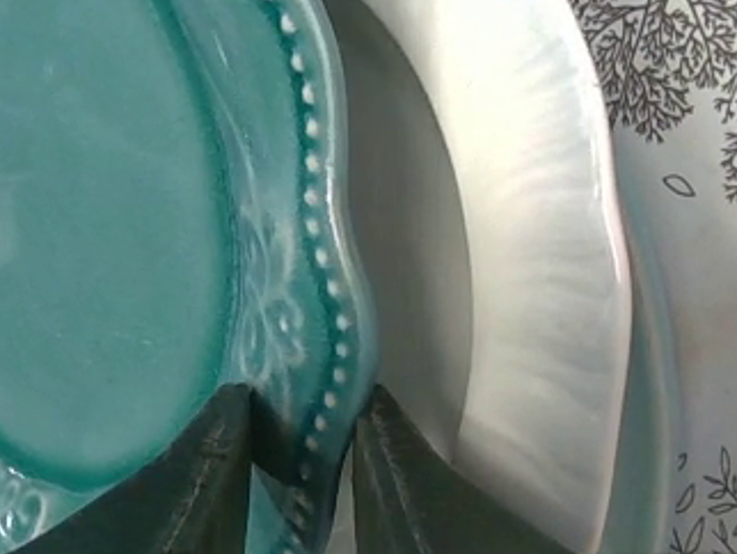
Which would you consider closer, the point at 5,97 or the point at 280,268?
the point at 280,268

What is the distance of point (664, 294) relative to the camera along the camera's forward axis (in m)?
0.151

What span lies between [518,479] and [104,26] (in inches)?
4.81

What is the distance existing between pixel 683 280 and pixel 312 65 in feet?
0.227

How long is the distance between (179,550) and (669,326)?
0.325 feet

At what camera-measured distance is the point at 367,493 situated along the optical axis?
4.45 inches

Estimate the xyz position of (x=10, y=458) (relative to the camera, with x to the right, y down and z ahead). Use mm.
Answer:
(-91, 46, 221)

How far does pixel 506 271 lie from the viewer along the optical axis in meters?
0.127

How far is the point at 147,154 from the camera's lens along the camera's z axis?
0.590 feet

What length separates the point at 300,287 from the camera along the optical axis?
135 mm

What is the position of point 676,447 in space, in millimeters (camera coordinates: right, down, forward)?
(51, 28, 152)

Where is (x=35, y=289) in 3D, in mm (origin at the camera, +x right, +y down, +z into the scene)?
(-79, 3, 209)

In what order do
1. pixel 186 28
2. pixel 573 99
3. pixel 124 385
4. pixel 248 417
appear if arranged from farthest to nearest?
pixel 124 385, pixel 186 28, pixel 248 417, pixel 573 99

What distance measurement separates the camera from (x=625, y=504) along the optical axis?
0.503ft

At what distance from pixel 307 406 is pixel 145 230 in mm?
66

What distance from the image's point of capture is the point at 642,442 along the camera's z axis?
153mm

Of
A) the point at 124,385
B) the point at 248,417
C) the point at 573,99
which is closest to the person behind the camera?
the point at 573,99

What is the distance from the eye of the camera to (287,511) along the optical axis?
0.146 meters

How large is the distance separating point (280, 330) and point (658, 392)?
0.207 feet

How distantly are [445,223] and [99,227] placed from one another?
0.079 meters

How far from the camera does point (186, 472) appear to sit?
0.330ft

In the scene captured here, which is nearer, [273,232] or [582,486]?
[582,486]

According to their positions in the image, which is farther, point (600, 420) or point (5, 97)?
point (5, 97)
